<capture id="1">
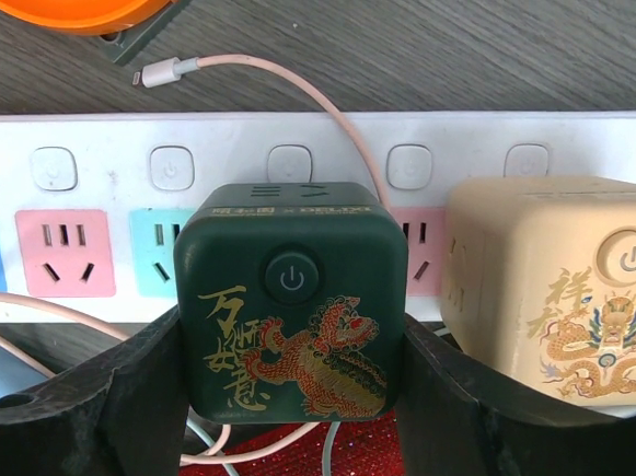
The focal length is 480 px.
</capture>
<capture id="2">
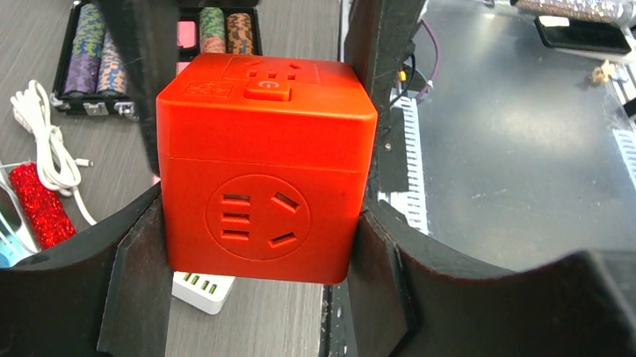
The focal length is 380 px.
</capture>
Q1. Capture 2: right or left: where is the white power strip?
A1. left

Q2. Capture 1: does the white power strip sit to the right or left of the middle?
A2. left

